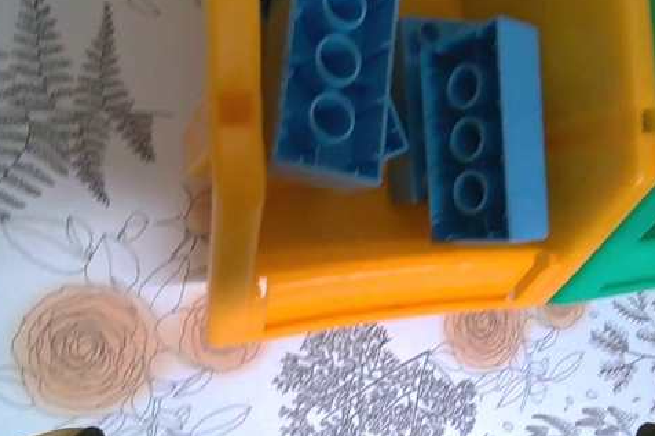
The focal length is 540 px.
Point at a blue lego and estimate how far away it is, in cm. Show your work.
Location: (482, 74)
Opposite edges: (478, 26), (489, 240)
Size in pixels = sqrt((489 - 478)^2 + (240 - 26)^2) = 214 px
Real size: about 6.2 cm
Depth = focal length * real size / size in pixels = 540 * 6.2 / 214 = 15.6 cm
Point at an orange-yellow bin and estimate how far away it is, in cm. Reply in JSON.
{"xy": [304, 257], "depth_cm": 15.1}
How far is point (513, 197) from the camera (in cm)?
15.2
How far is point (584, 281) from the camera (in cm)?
18.4
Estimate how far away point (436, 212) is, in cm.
17.3
